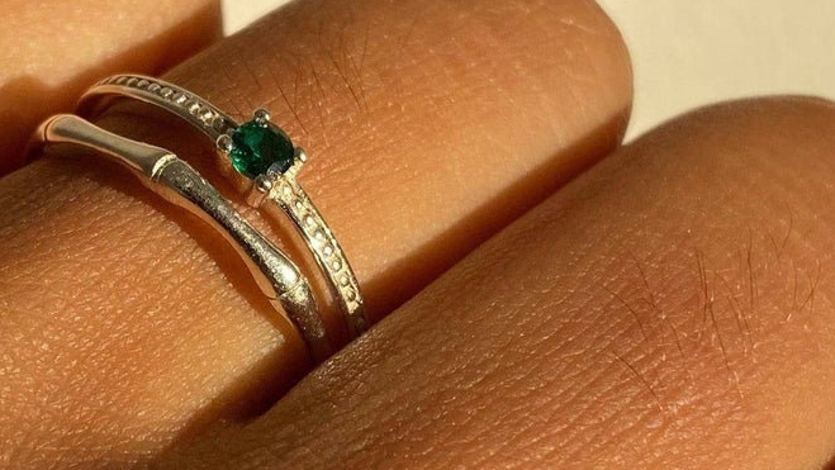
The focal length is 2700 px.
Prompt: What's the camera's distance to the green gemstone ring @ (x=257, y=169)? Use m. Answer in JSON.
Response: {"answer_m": 0.135}

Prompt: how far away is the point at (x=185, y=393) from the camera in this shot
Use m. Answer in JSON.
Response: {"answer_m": 0.134}

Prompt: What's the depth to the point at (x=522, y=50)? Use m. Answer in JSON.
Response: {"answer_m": 0.148}

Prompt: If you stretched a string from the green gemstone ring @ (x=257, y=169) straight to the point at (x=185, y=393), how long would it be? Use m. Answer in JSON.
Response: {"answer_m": 0.012}

